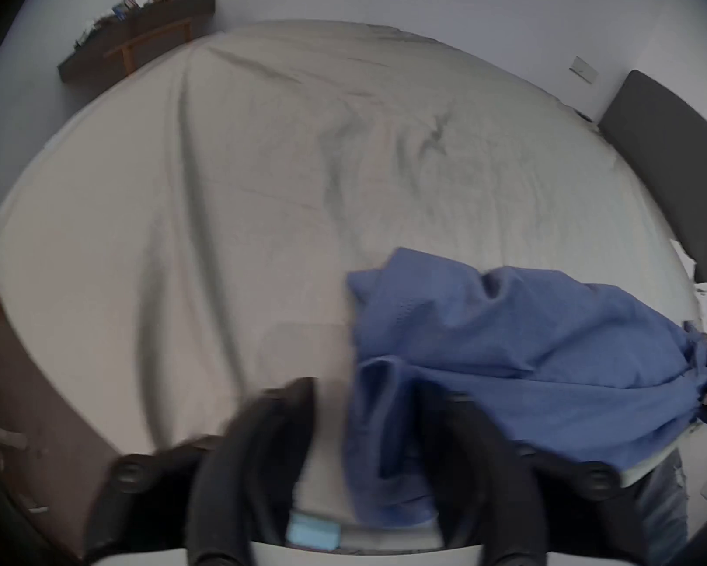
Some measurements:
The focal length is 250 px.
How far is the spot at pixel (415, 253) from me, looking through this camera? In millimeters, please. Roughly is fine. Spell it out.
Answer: one hundred fifty-four millimetres
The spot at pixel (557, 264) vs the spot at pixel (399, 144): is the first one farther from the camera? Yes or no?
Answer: no
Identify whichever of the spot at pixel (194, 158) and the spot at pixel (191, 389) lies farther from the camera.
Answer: the spot at pixel (194, 158)
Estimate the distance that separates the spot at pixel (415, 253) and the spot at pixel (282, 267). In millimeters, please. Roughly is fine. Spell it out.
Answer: eighty-three millimetres
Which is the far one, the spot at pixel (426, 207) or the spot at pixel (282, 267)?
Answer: the spot at pixel (426, 207)
